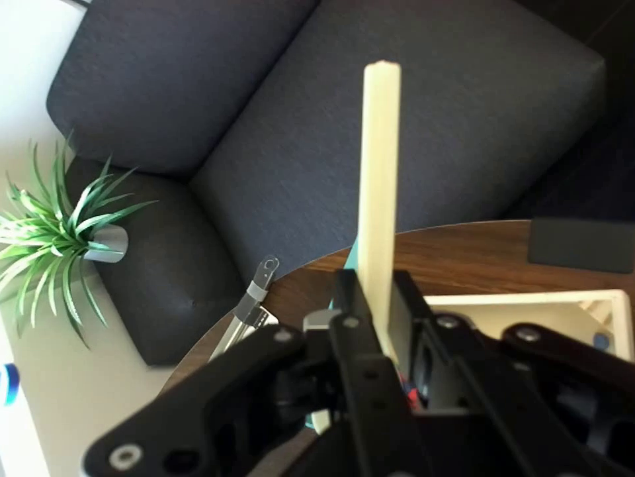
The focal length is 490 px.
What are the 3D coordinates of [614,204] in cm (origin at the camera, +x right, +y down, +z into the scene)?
(68.8, -7.9, 117.4)

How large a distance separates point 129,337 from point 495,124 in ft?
3.353

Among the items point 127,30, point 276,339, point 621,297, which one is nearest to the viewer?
point 276,339

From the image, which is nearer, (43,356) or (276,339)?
(276,339)

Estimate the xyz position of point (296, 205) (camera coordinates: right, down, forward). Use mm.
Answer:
(-53, -81, 1195)

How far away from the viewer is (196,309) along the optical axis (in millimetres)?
1197

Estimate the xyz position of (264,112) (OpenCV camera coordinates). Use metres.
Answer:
(-0.143, -0.339, 1.308)

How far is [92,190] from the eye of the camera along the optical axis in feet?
3.952

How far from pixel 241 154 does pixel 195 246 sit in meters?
0.287

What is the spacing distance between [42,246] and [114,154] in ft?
1.037

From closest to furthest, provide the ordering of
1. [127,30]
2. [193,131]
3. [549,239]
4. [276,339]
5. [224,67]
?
[276,339], [549,239], [127,30], [224,67], [193,131]

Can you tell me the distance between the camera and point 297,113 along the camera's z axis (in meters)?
1.235

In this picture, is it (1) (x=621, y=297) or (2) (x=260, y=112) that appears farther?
(2) (x=260, y=112)

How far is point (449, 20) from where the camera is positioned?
1.061 meters

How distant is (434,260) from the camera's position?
0.326 m

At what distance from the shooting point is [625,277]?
26.6cm

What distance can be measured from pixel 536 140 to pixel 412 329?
99.2cm

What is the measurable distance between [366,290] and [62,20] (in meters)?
1.317

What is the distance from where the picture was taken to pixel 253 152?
4.301ft

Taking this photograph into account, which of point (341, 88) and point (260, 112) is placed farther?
point (260, 112)

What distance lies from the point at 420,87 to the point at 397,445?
108.2 cm

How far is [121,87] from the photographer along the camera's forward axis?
1203mm

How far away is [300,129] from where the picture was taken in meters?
1.224
